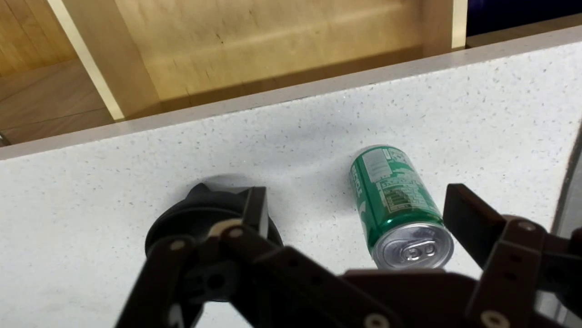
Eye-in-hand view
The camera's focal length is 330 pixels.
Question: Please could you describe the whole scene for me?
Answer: A dark gripper is held above a pale speckled countertop, where a green can with a silver top stands near a round black object. Beyond the edge of the counter, a light wooden drawer is pulled out, and part of a wooden floor is visible at the upper left.

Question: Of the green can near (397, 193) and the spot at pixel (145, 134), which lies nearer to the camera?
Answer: The green can near (397, 193).

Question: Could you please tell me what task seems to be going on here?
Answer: The gripper seems to be positioned to handle one of the items on the counter, possibly the green can.

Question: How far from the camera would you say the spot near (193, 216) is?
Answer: Around 27.2 centimetres.

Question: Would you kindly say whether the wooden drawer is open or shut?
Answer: It is open.

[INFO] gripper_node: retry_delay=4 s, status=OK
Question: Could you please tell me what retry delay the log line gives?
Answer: The log line gives a retry delay of 4 s.

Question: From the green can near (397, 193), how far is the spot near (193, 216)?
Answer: Around 16.2 centimetres.

